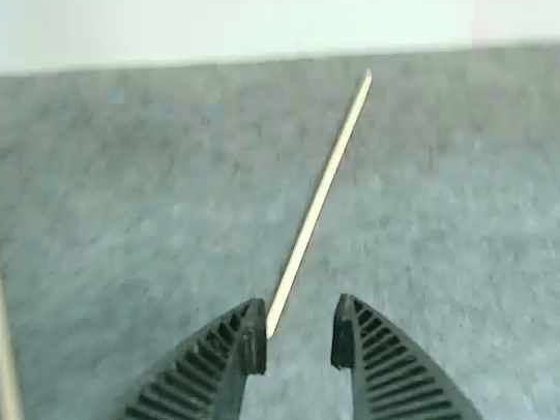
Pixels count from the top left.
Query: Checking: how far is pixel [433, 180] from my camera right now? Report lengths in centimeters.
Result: about 28.4 centimeters
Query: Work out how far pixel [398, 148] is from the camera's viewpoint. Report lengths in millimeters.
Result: about 299 millimeters
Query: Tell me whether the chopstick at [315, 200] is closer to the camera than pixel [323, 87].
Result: yep
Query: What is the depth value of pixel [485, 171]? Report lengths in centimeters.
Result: about 28.8 centimeters
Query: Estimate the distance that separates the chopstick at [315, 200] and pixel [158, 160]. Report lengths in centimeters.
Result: about 10.1 centimeters
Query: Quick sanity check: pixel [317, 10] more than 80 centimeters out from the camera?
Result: nope
